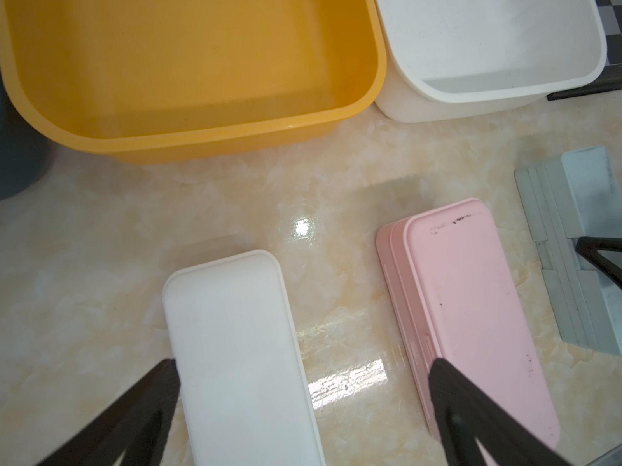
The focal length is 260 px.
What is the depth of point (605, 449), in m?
0.289
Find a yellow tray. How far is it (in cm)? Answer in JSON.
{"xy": [159, 81], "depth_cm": 23.1}
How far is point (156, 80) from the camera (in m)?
0.230
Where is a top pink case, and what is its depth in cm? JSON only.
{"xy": [447, 272], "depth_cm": 20.5}
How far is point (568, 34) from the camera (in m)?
0.269
